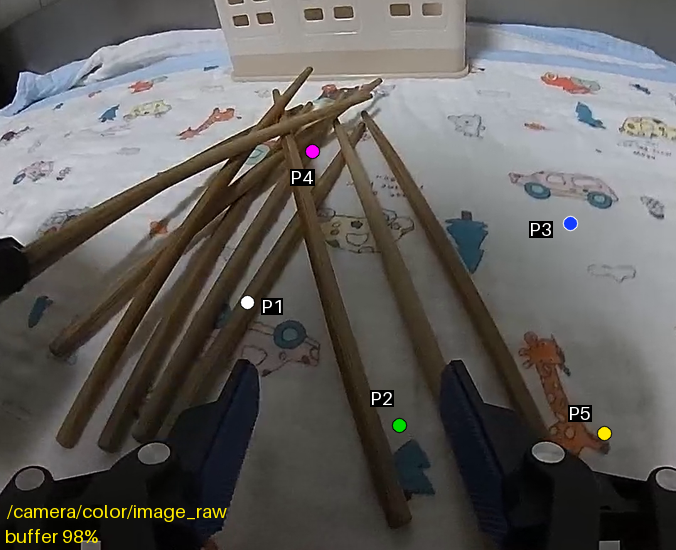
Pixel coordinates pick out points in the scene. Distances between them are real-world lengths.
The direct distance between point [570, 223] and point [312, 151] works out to 14.0 cm.
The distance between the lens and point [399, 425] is 12.8 cm.
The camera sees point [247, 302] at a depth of 16.5 cm.
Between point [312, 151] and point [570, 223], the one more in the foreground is point [570, 223].
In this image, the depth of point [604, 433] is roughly 11.3 cm.
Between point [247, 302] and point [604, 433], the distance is 13.5 cm.
